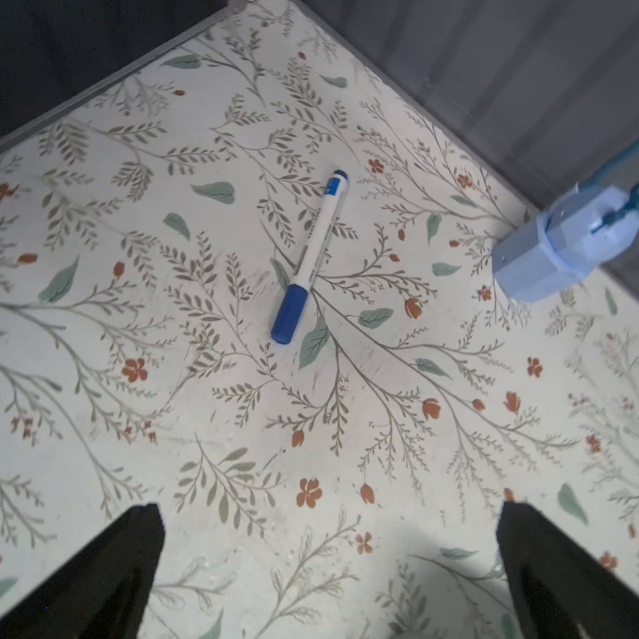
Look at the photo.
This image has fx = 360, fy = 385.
Q1. How much reach is still needed along the approach axis to get level with the blue marker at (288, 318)?
A1. 6.0 in

Q2. How far must the arm move sideways so the gripper is aligned with the blue marker?
A2. 0.9 in to the left

